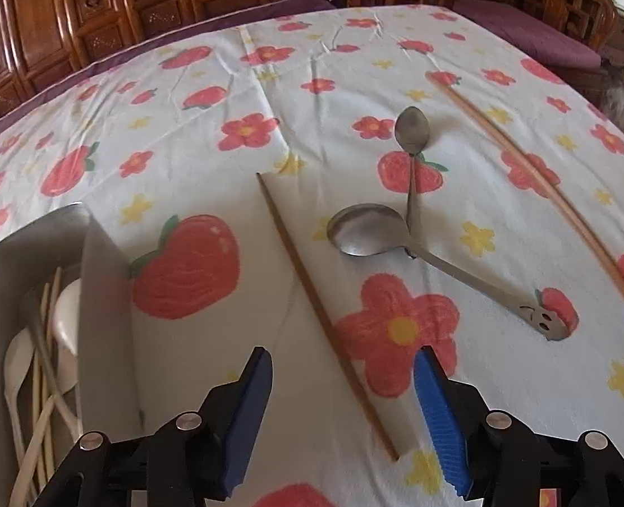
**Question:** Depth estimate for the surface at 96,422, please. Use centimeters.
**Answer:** 11.5 cm

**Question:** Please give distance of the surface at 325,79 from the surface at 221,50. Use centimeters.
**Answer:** 20.1 cm

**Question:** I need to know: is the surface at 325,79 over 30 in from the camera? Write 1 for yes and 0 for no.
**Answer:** 0

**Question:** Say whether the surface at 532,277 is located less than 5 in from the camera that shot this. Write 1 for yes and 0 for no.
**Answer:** 0

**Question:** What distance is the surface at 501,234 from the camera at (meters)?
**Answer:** 0.204 m

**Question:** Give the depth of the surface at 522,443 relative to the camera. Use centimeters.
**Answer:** 5.9 cm

